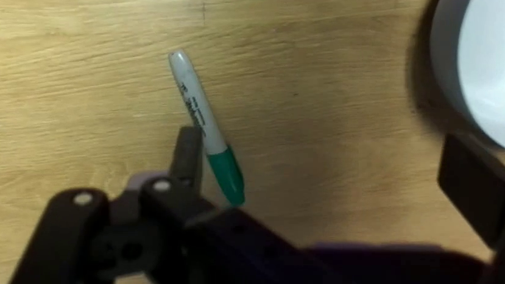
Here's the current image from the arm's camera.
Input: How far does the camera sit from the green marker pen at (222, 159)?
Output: 365 millimetres
